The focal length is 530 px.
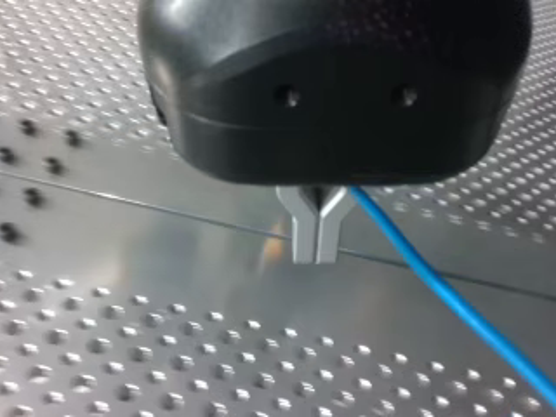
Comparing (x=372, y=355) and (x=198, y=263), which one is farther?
(x=198, y=263)

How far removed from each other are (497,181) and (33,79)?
36.3cm

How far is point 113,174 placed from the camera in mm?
339

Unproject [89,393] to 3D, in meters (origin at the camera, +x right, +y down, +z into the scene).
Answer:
(-0.084, 0.083, 0.234)

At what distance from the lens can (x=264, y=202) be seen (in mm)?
347

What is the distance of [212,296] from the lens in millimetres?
285

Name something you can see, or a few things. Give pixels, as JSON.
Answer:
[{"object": "cable", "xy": [459, 304]}]

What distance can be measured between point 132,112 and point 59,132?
0.056m

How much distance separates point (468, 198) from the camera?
39.3 cm

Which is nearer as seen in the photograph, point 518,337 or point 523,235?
point 518,337

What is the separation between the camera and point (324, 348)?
0.902 feet

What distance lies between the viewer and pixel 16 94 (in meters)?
0.380

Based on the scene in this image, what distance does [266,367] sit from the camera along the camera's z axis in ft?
0.856

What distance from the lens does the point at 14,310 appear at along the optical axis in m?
0.257

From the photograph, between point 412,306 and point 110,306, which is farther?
point 412,306

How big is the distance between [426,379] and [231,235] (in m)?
0.137

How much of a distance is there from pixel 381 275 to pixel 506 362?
0.083 meters

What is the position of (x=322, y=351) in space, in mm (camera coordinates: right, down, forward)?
(23, 75, 273)
